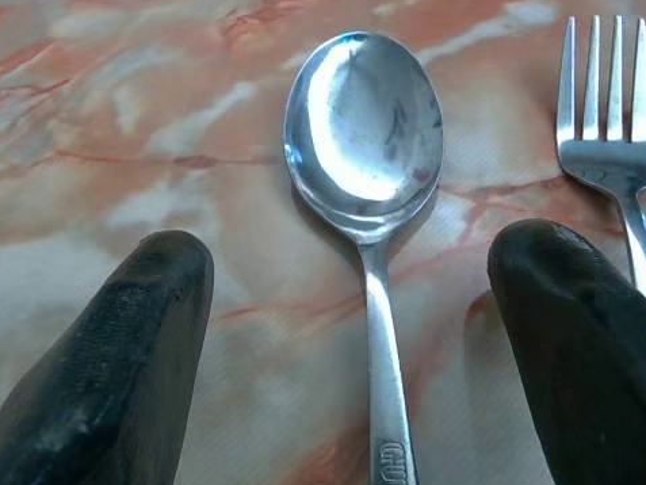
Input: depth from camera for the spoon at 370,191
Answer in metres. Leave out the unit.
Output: 0.135
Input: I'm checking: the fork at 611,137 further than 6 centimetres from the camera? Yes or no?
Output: Yes
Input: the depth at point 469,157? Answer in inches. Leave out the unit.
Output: 5.9
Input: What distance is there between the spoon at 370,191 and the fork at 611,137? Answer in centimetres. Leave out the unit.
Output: 6.8
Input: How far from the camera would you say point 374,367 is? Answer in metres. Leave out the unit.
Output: 0.114
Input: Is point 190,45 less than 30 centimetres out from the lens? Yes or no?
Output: Yes
